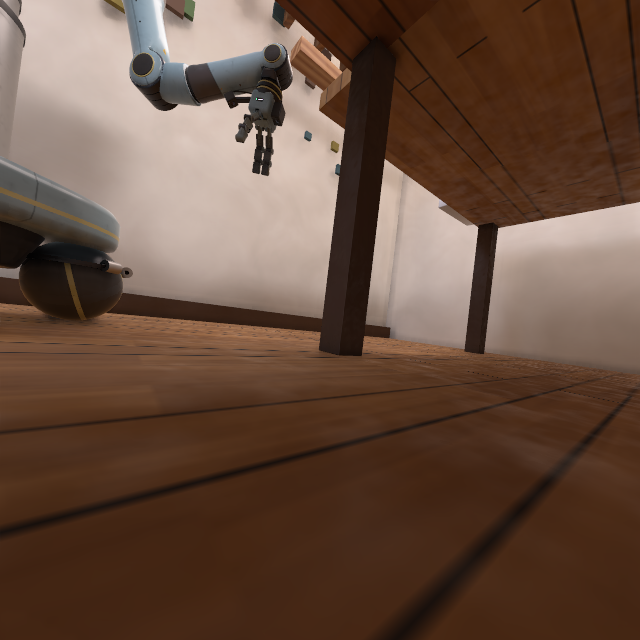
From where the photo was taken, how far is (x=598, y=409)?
31.4cm

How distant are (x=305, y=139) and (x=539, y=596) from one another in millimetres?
1944

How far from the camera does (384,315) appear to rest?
88.45 inches

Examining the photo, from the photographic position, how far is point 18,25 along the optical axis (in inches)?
19.74

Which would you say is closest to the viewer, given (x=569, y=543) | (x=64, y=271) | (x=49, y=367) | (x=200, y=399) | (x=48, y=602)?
(x=48, y=602)

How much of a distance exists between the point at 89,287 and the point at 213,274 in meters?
0.825

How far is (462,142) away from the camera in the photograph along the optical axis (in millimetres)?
827

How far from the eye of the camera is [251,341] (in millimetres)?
626

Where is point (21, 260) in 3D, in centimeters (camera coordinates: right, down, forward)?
(-60.1, -12.0, 53.6)

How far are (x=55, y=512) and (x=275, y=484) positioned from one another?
0.065m

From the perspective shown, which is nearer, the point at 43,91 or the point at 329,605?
the point at 329,605

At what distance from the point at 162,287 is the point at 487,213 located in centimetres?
157.5

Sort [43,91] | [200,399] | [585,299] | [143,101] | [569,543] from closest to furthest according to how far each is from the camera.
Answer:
[569,543], [200,399], [43,91], [143,101], [585,299]

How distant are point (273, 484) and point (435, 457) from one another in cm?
8.8

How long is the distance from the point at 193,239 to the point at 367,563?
1476 mm

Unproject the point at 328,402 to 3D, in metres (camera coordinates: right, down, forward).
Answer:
(0.007, 0.067, 0.215)

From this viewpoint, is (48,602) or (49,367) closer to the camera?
(48,602)

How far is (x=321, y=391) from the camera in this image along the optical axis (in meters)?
0.247

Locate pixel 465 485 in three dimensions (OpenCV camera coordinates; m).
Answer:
(0.064, 0.072, 0.117)

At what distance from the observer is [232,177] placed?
141.4 centimetres

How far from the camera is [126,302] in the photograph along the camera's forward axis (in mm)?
1116

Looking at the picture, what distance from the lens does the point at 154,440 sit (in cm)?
12.4

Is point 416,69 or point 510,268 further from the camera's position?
point 510,268
